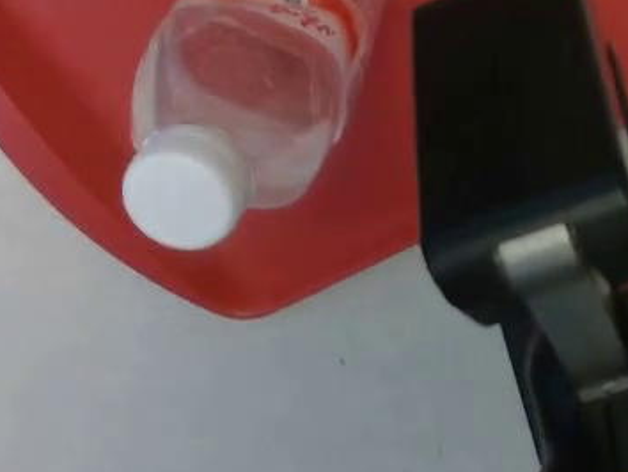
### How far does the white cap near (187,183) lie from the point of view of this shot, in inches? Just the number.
11.6

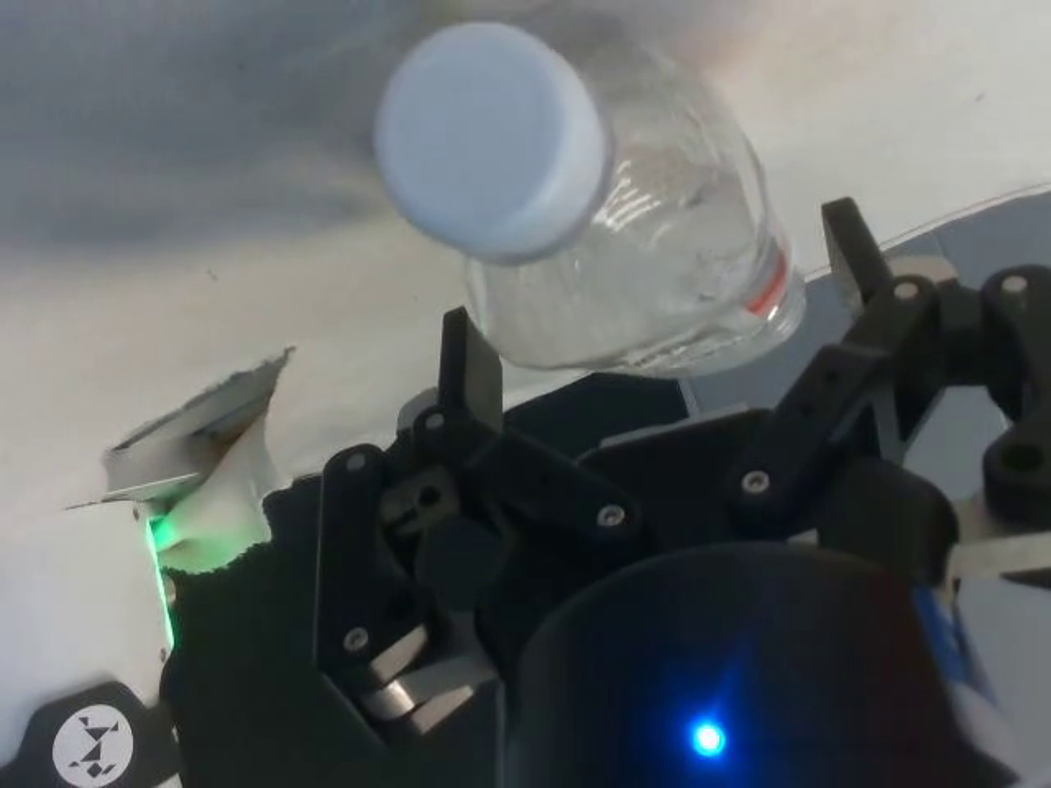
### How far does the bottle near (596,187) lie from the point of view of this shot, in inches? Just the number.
5.8

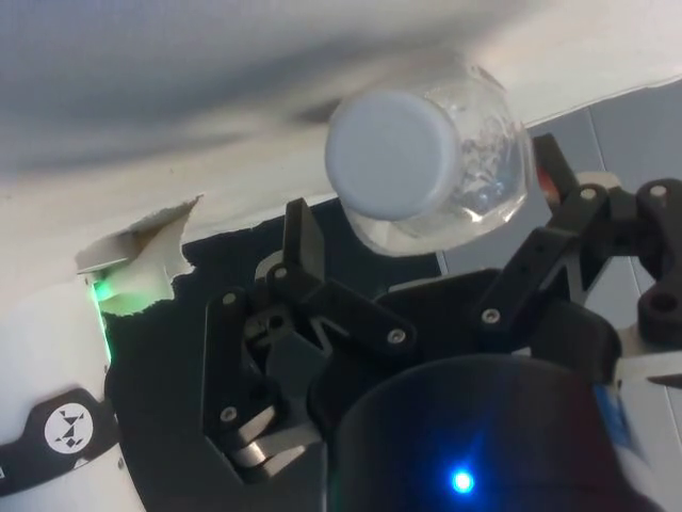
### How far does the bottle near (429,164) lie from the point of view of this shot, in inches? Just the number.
6.0

